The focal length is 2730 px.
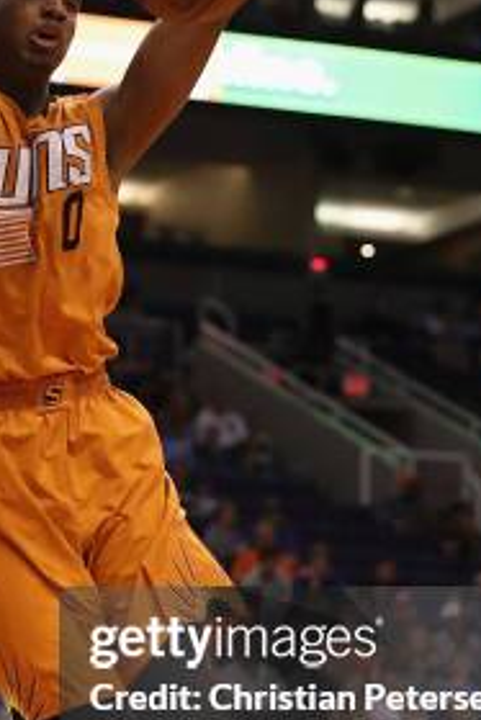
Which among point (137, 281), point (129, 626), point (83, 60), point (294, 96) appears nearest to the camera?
point (129, 626)

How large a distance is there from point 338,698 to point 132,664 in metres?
10.8

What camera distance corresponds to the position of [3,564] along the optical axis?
5306 mm

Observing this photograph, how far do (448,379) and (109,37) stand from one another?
1028 centimetres

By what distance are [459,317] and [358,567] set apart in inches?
318

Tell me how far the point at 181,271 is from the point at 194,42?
21.7m

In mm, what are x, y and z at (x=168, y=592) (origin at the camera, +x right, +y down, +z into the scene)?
(-143, 461, 5390)

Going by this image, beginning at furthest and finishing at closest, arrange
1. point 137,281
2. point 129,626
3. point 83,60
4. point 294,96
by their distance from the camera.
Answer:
point 137,281 > point 294,96 > point 83,60 > point 129,626

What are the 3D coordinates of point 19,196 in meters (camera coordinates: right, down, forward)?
(-0.44, -0.33, 5.43)

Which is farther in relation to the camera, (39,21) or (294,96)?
(294,96)

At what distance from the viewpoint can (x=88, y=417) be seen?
546 centimetres

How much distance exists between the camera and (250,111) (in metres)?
19.7

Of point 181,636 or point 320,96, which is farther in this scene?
point 320,96

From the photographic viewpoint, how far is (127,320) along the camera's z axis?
24414mm

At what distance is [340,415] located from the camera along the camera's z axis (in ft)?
77.8

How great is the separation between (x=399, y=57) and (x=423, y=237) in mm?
11113

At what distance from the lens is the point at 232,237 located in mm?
29591

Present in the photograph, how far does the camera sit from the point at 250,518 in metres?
21.0

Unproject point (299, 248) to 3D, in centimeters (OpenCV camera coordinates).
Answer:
(62, -118, 2882)

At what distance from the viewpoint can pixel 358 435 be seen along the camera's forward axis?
23474 mm

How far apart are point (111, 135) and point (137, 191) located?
81.5 feet

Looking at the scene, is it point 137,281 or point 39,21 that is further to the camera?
point 137,281

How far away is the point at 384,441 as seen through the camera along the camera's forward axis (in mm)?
23525
